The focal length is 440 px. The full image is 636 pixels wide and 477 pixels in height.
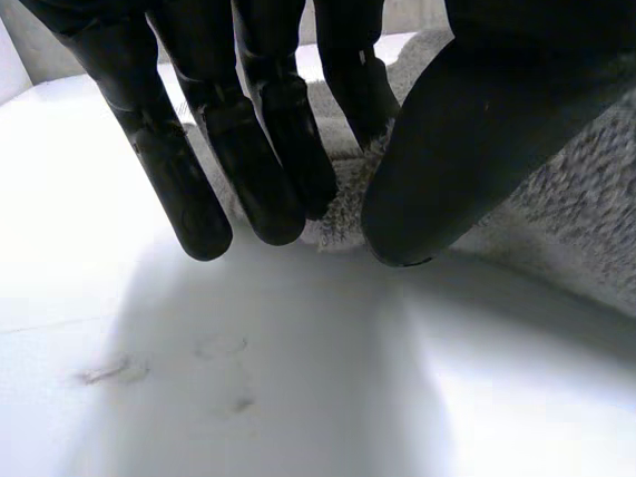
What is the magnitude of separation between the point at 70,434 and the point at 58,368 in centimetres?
3.2

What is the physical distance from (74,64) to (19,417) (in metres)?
0.619

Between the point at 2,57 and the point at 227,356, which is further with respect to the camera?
the point at 2,57

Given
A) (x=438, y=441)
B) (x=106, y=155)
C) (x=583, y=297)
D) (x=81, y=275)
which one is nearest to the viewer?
(x=438, y=441)

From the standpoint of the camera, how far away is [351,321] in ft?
0.519

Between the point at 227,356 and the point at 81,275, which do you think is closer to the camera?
the point at 227,356

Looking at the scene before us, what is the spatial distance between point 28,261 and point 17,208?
7.5cm

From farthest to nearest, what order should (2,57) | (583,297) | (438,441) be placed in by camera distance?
(2,57) → (583,297) → (438,441)

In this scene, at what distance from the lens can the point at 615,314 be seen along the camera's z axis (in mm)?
147

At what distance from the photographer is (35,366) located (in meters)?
0.158

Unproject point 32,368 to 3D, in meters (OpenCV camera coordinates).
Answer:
(-0.102, 0.047, 0.158)

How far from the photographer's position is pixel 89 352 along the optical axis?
16.0cm

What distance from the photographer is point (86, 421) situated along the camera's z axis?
0.136 m

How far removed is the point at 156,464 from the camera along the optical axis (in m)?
0.121

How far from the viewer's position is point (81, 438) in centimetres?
13.1

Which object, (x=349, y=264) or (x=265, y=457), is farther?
(x=349, y=264)

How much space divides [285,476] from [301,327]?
0.054 metres

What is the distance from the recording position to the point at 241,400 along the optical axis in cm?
13.5

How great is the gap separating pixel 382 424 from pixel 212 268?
0.347 ft

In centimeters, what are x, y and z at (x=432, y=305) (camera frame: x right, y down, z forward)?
(4.3, 2.5, 16.0)

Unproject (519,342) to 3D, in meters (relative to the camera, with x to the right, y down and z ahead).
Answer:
(0.067, 0.035, 0.142)

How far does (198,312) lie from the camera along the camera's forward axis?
0.171 metres
